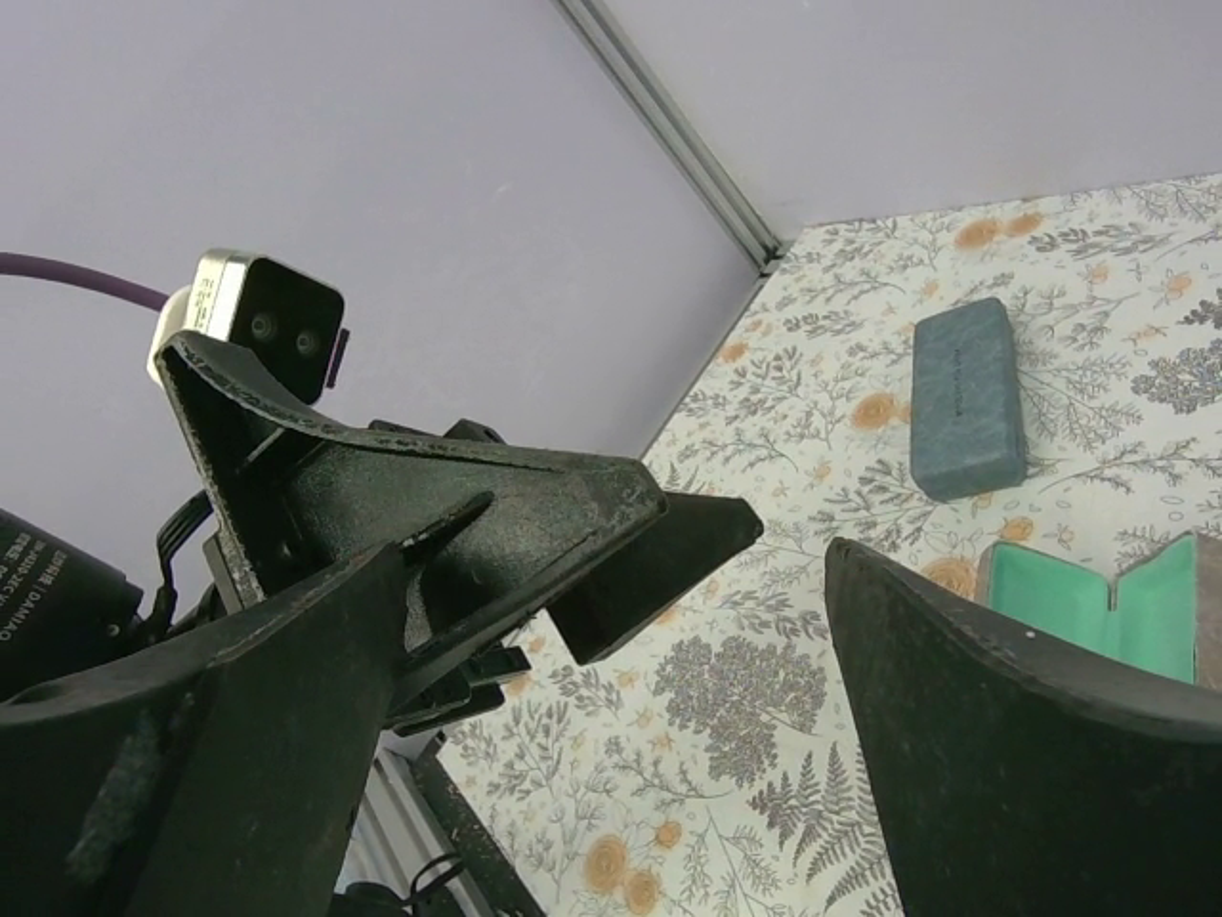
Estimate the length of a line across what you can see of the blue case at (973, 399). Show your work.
Physical span: about 7.1 cm
Edges: (911, 399), (1018, 399)
Span in the image = 1018 - 911 = 107 px
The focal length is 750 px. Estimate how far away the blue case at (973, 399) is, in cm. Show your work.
Distance = focal length * physical span / span in the image = 750 * 7.1 / 107 = 49.8 cm
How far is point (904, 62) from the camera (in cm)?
61.4
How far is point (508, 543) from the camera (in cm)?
15.0
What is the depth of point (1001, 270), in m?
0.621
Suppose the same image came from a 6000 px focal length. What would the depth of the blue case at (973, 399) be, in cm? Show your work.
Distance = focal length * physical span / span in the image = 6000 * 7.1 / 107 = 398.1 cm
